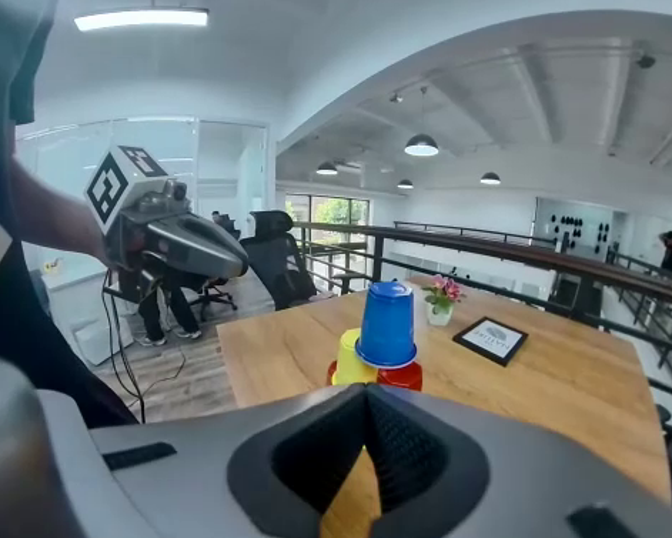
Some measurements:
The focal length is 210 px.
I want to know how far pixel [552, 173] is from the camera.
Measured from the camera, pixel [552, 173] is 131.7 inches away.

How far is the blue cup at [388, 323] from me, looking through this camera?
Measured from the camera, the blue cup at [388, 323] is 8.3 inches away.

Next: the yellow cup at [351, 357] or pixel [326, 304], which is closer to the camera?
The yellow cup at [351, 357] and pixel [326, 304] differ in depth, and the closer of them is the yellow cup at [351, 357].

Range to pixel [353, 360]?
The camera sees pixel [353, 360] at a depth of 9.9 inches.

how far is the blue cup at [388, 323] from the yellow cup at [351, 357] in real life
Measured in 3D, the distance from the yellow cup at [351, 357] to the blue cup at [388, 323] is 3.0 inches.

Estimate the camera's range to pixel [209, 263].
The z-distance from the camera to pixel [209, 263] is 7.3 inches.

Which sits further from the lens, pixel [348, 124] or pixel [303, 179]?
When pixel [303, 179] and pixel [348, 124] are compared by camera distance, the farther is pixel [303, 179].

